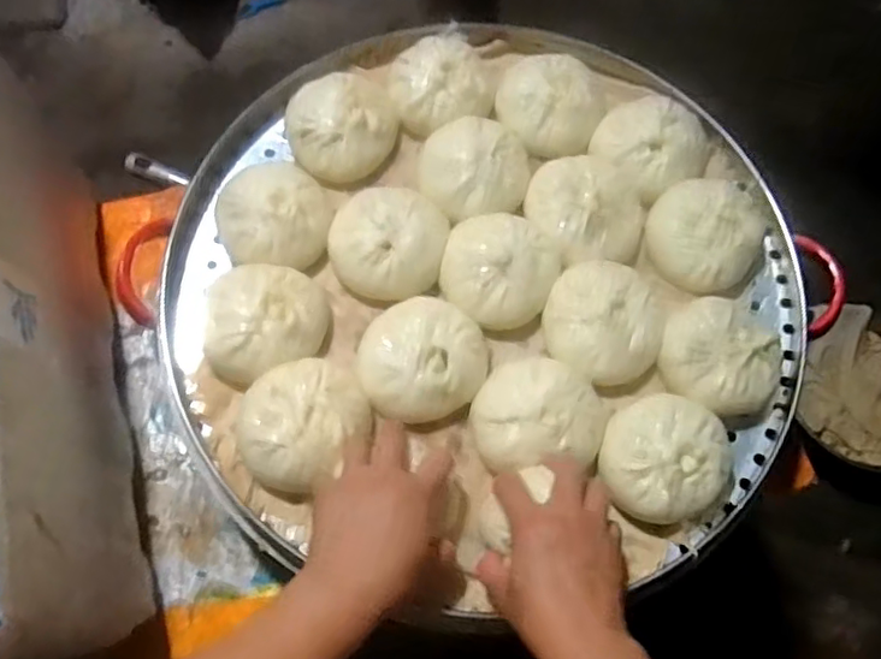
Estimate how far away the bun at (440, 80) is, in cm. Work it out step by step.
Edge pixels: (389, 96), (483, 62)
True size ≈ 9.4 cm
Size in pixels = sqrt((483 - 389)^2 + (96 - 62)^2) = 100 px
Focal length ≈ 690 px
Depth = focal length * true size / size in pixels = 690 * 9.4 / 100 = 64.9 cm
